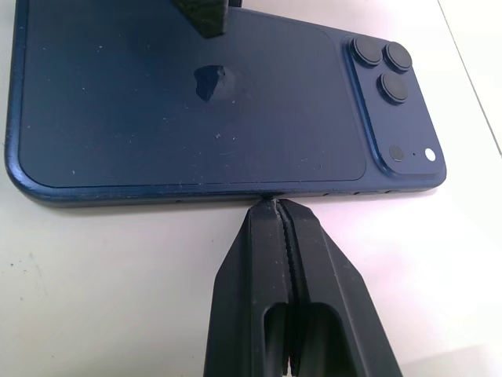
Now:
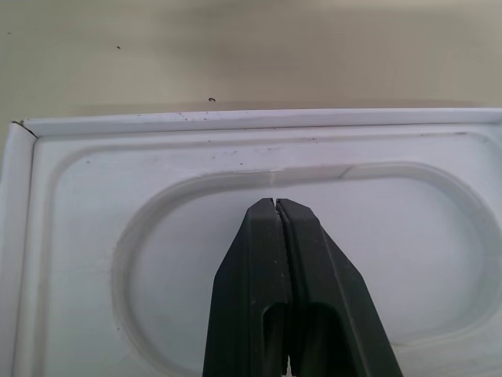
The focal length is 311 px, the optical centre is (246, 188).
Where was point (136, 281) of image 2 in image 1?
out of view
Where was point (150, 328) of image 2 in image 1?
out of view
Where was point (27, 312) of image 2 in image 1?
out of view
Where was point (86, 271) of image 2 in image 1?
out of view
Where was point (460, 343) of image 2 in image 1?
out of view
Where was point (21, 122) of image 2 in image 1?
out of view
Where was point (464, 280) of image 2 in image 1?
out of view
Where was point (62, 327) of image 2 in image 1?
out of view
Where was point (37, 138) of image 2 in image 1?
out of view
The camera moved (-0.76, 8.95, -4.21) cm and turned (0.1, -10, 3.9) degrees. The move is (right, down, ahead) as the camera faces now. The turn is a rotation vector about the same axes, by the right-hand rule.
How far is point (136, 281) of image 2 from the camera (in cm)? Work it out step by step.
Same point in image 1: out of view, so can't triangulate
Estimated depth ≈ 9.0 cm
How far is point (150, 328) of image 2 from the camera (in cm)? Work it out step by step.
Same point in image 1: out of view, so can't triangulate
Estimated depth ≈ 8.7 cm
